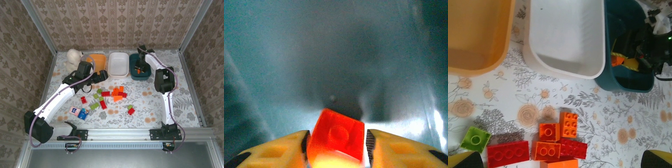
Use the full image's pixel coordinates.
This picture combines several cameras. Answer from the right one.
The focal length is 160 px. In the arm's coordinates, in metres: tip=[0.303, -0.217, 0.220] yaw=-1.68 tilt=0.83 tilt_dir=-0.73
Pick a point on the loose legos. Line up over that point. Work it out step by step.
Loose legos: pixel (548, 150)
Going straight down, the gripper lands at: (493, 141)
Offset right in the image: about 0.090 m
Offset up in the image: about -0.019 m
Image right, in the arm's axes = (cos(yaw), sin(yaw)) = (cos(-1.68), sin(-1.68)) = (-0.109, -0.994)
Image up, in the arm's axes = (-sin(yaw), cos(yaw)) = (0.994, -0.109)
Move = offset right * image right + offset up * image up = 0.090 * (-0.109, -0.994) + (-0.019) * (0.994, -0.109) = (-0.029, -0.087) m
New position = tip + move = (0.303, -0.217) + (-0.029, -0.087) = (0.274, -0.304) m
Length of the move = sqrt((-0.029)^2 + (-0.087)^2) = 0.092 m
Lined up to begin with (within 0.02 m)? 0.092 >= 0.02, so no
